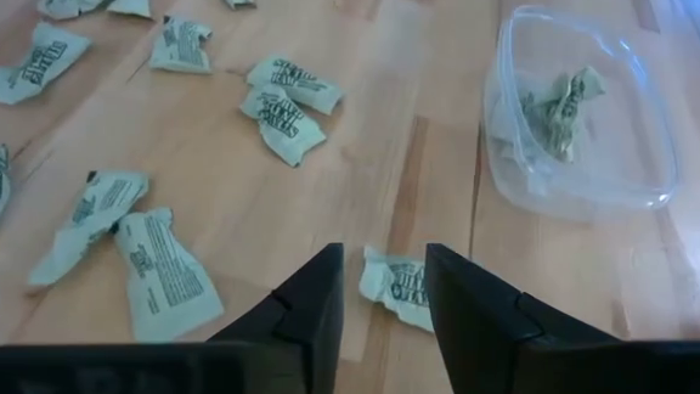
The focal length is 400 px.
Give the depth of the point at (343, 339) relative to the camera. 171 mm
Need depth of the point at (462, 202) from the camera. 221 mm
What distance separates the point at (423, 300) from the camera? 182 mm
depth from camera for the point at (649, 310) 205 mm
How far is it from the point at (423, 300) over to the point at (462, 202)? 66 mm
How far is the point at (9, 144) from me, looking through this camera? 192 mm
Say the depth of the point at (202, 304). 166 mm
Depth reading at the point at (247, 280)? 177 mm
